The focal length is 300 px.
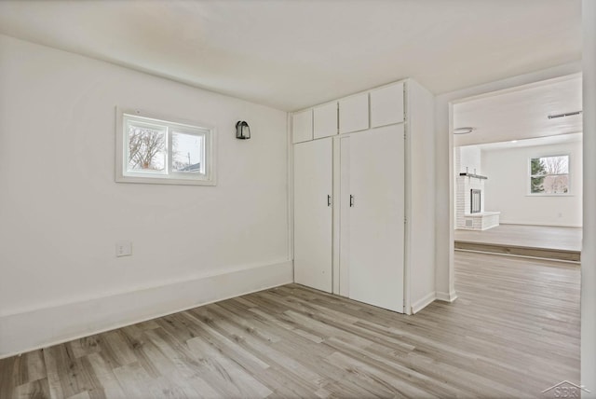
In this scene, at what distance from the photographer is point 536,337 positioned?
8.09 ft

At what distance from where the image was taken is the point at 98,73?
8.59ft

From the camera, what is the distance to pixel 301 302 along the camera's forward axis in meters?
3.37

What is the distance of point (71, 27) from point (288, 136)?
8.46 ft

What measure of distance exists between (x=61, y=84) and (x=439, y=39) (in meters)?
3.02

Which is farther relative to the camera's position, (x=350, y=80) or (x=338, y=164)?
(x=338, y=164)

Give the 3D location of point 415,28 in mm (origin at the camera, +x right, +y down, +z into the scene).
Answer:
(840, -1219, 2139)

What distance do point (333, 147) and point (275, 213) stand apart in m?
1.18

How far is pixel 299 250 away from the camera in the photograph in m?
4.14

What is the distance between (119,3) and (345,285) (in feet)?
10.7

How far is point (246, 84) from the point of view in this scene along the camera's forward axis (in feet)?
10.4

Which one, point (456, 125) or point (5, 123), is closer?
point (5, 123)

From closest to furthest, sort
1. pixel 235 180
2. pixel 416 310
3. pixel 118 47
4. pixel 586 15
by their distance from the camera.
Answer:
pixel 586 15 < pixel 118 47 < pixel 416 310 < pixel 235 180

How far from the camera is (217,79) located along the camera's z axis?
304cm

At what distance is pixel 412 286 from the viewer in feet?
9.89

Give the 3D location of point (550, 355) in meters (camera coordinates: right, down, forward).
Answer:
(1.83, 1.13, 2.17)

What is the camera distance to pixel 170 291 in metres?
3.02

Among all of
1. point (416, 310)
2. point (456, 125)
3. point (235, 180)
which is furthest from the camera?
point (456, 125)

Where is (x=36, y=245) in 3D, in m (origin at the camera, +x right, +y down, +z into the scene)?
(-2.04, 0.36, 2.34)

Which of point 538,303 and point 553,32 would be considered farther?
point 538,303

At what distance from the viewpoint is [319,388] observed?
1818mm

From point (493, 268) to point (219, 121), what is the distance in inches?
187

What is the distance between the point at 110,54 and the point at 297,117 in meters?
2.26
